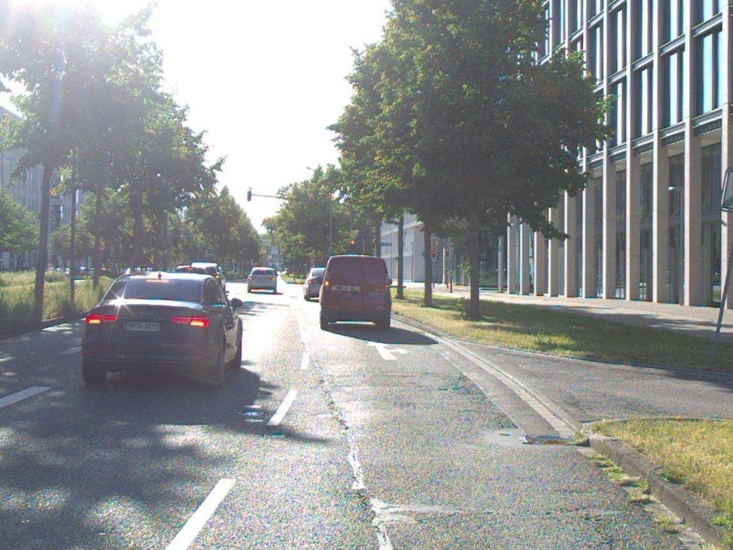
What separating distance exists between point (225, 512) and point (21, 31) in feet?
49.6

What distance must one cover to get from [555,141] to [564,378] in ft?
44.1

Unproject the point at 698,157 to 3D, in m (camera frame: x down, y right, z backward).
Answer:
(-4.54, 13.40, -43.60)

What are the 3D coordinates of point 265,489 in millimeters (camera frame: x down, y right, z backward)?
(1443, -707, -7742)

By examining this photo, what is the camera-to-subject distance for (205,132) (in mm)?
61097

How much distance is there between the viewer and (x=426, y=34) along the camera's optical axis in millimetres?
29145

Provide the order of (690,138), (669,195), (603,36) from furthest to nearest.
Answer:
(603,36) → (669,195) → (690,138)

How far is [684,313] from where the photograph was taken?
1455 inches

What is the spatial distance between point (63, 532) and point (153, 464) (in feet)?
6.87

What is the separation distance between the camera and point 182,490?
304 inches

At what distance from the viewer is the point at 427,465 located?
8705 mm

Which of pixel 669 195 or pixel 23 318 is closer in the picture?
pixel 23 318

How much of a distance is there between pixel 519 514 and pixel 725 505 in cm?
136

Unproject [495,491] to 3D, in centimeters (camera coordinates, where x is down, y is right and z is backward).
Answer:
(148, 93, -780)

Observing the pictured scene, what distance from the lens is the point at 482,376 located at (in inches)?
630

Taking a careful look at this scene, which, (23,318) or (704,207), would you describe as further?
(704,207)

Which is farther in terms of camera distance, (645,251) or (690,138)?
(645,251)

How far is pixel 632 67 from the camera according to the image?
51.0m

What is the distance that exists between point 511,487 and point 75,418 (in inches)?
197

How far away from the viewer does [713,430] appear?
1001 centimetres

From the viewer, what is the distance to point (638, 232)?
2013 inches

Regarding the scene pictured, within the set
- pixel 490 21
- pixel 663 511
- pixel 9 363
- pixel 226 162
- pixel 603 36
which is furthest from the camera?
pixel 226 162

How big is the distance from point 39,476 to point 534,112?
73.3ft
